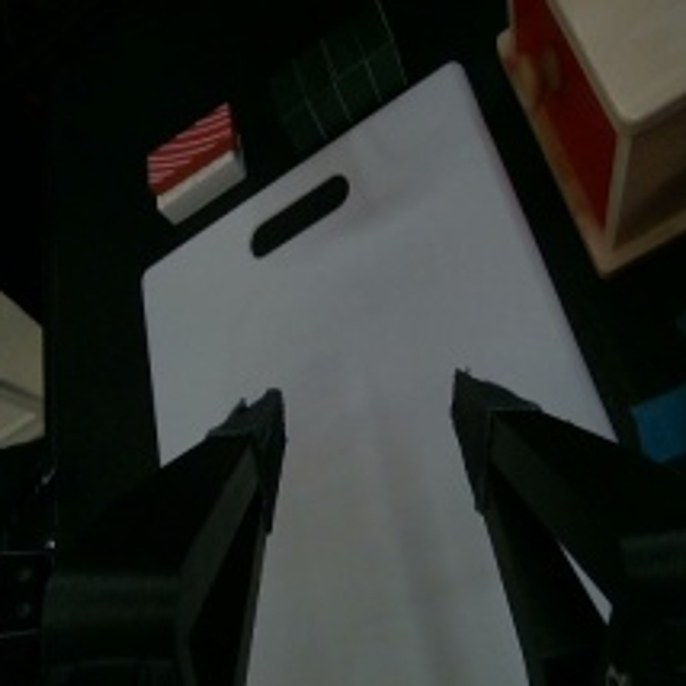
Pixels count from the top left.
The camera is separated from the sushi roll located at (190,149) by 0.400 m.
From pixel (107,613) to the sushi roll located at (190,149) it is 0.371 m.
The estimated depth of pixel (222,174) from the camera is 0.406 m.
In camera coordinates, pixel (415,658) has a depth of 0.262 m.
Looking at pixel (107,613) and pixel (492,68), the camera sits closer to pixel (107,613).
The distance from the camera to pixel (411,453) is 0.295 m.
Pixel (222,174) lies at a distance from pixel (367,171) of about 0.120 m.
A string stretched from pixel (492,68) to pixel (530,248) would measure 0.115 m.
